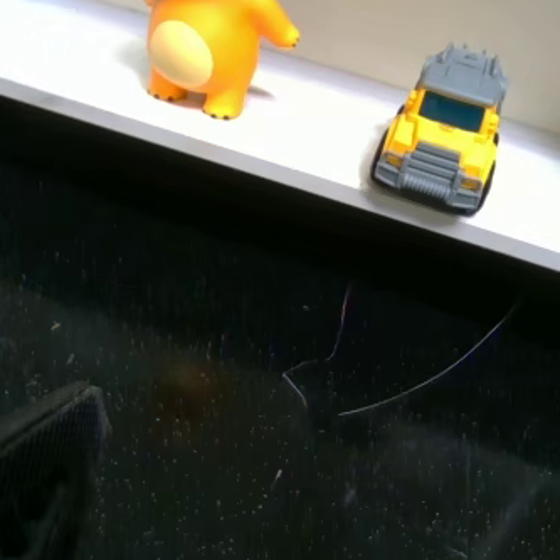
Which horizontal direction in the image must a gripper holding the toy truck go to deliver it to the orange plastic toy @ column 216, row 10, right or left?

left

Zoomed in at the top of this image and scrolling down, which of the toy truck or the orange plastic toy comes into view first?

the orange plastic toy

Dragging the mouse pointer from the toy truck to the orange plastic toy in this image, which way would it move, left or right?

left

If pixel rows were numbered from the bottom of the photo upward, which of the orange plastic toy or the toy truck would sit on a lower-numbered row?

the toy truck

